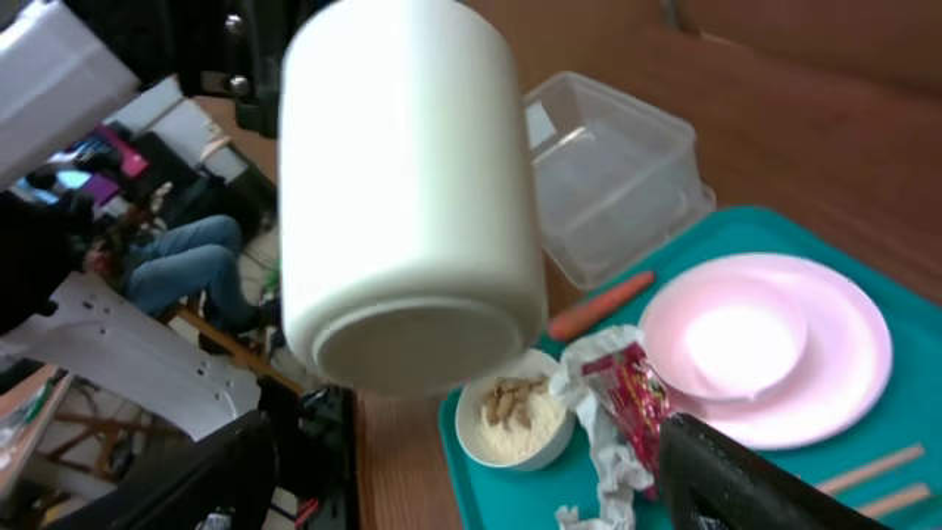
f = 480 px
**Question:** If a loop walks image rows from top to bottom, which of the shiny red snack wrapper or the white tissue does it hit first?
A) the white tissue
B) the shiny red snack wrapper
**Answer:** B

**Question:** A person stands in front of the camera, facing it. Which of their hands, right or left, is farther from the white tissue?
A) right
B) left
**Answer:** A

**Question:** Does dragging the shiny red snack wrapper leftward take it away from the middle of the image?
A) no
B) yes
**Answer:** A

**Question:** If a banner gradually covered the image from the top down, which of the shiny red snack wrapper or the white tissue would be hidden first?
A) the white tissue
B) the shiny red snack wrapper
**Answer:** B

